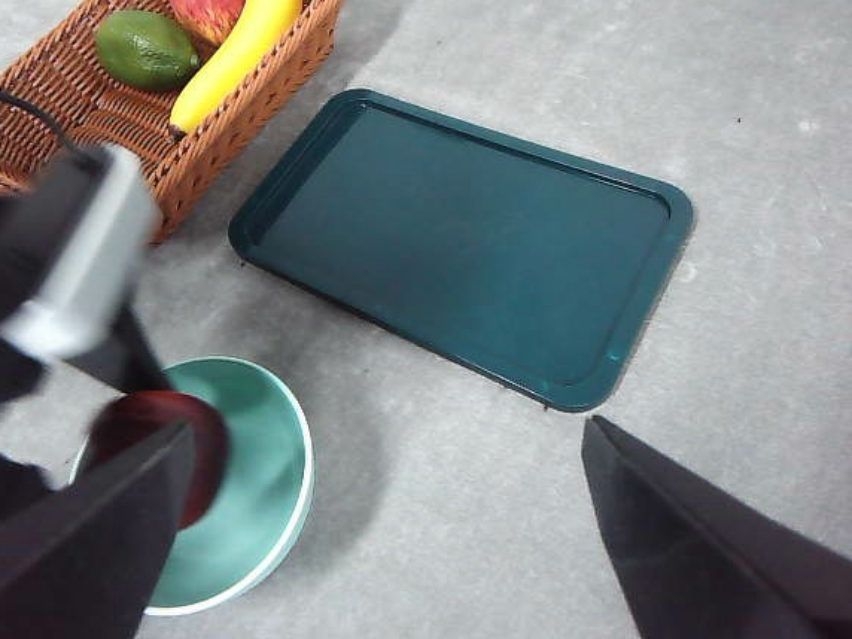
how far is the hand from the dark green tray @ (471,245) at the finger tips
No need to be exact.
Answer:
Something like 31cm.
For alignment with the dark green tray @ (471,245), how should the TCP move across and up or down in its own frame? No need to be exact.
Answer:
It's 5cm to the right and 6cm down in the gripper's frame.
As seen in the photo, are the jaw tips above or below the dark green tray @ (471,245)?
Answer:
In the photo, the jaw tips are below the dark green tray @ (471,245).
